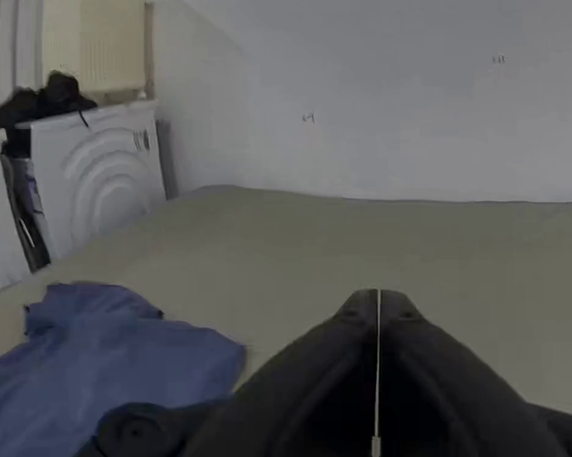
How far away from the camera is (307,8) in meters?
1.001

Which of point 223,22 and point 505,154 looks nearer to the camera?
point 505,154

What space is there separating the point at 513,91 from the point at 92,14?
1.454 meters

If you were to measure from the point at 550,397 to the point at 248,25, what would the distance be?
1.321 meters

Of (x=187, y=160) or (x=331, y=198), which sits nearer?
(x=331, y=198)

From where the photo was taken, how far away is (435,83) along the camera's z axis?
942 millimetres

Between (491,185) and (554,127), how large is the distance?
0.294 m

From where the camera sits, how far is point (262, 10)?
106.4cm

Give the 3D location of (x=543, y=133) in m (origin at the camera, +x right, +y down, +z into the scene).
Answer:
(0.819, -0.280, 0.863)

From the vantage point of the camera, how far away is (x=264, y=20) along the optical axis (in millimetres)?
1077

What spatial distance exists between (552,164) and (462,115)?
0.366 m

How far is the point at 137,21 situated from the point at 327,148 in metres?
0.917

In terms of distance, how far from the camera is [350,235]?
0.871 meters

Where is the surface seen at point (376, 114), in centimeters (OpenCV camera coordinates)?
(28.9, -37.1, 105.7)

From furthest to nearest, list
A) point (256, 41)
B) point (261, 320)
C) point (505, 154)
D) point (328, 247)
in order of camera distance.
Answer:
point (256, 41) → point (505, 154) → point (328, 247) → point (261, 320)

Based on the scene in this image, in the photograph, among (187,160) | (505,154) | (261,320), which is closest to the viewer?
(261,320)

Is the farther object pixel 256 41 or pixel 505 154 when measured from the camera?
pixel 256 41

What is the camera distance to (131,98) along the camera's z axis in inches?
49.35

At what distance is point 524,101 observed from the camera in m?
0.849

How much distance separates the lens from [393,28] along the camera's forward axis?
922 millimetres

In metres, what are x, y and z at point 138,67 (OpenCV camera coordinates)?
(-0.624, -0.590, 1.227)

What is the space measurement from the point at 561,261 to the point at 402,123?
2.172ft

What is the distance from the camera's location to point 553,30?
28.07 inches
